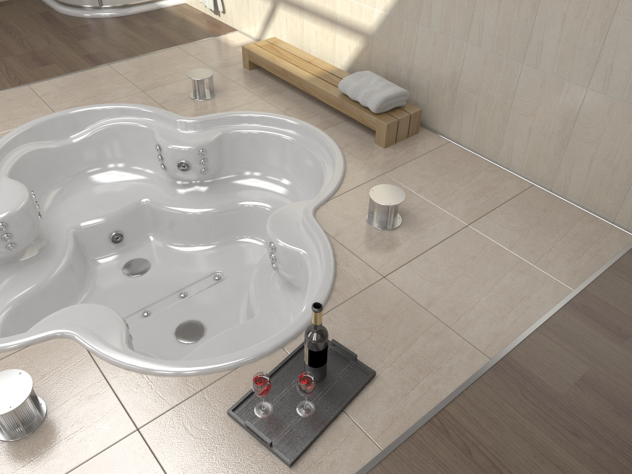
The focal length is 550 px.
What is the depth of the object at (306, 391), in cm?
157.1
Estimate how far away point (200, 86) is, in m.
3.101
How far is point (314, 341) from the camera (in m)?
1.585
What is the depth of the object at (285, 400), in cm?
165.6
